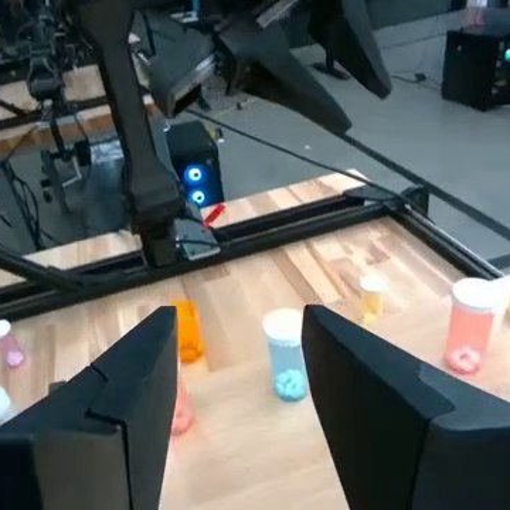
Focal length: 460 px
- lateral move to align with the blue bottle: 0.036 m to the right
